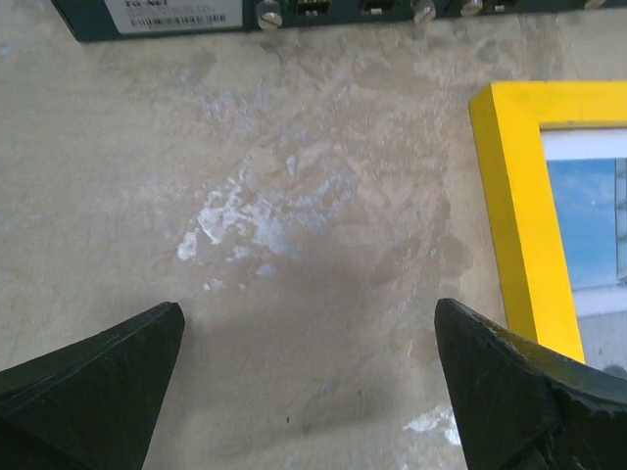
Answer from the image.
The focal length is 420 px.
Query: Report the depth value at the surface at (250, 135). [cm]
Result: Around 18.2 centimetres.
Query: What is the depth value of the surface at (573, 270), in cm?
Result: Approximately 18.4 centimetres.
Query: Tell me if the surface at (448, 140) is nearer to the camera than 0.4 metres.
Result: yes
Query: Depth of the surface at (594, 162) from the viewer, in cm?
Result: I'd say 19.5 centimetres.
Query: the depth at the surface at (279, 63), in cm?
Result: It's 19.0 centimetres away.
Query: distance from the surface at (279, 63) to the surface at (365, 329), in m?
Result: Somewhere around 0.123 metres.
